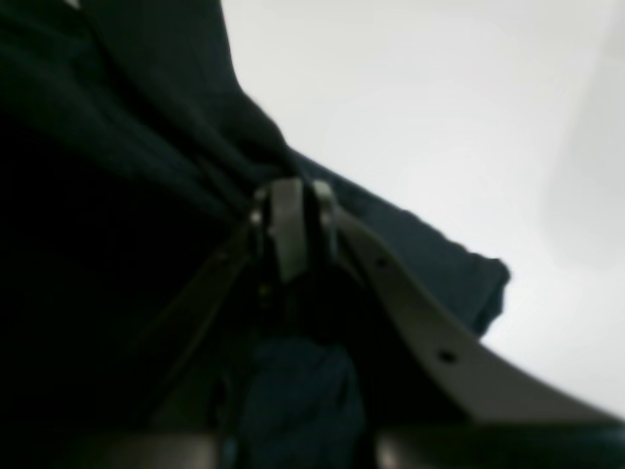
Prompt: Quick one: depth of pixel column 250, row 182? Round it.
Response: The depth is 15 cm.

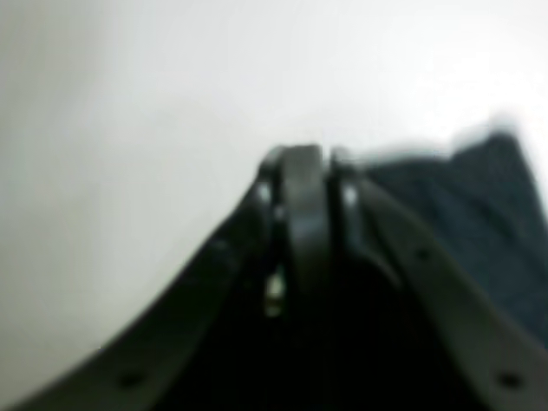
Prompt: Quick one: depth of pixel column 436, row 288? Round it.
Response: The depth is 7 cm.

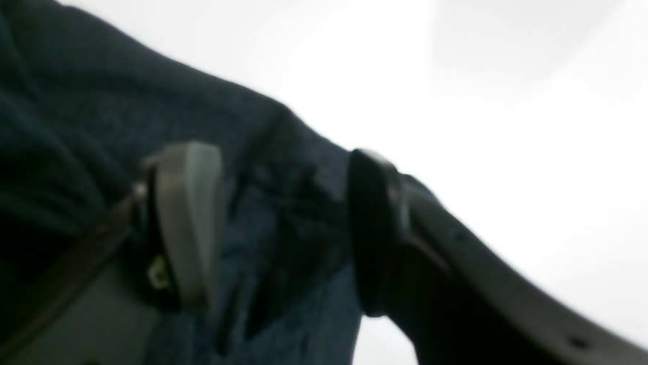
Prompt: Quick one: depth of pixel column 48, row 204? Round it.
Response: The depth is 12 cm.

